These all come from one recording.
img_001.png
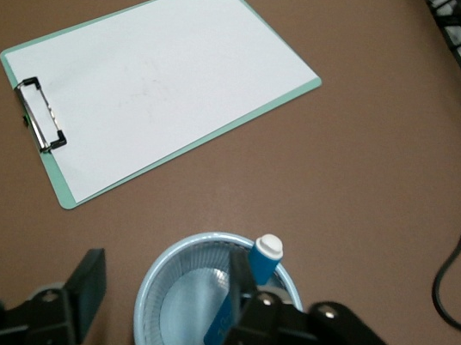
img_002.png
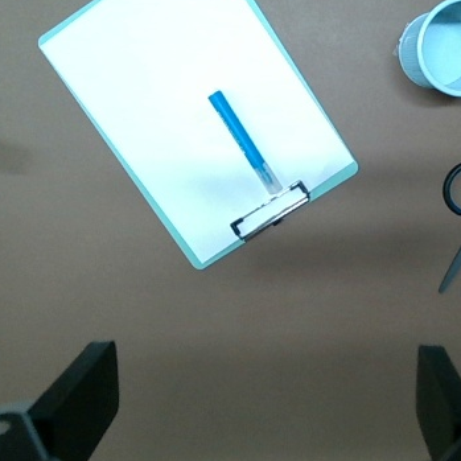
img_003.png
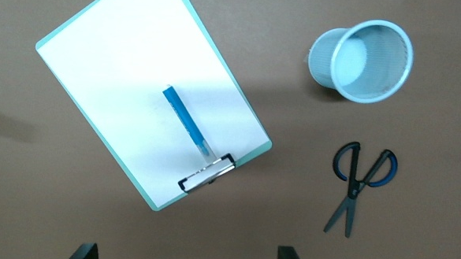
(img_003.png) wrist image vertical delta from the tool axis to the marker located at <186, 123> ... 0.054 metres up.
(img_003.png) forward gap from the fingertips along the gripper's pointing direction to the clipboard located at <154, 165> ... 0.317 metres.
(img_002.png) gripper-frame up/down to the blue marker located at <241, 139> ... 0.050 metres up.
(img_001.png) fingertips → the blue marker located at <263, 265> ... 0.046 metres.
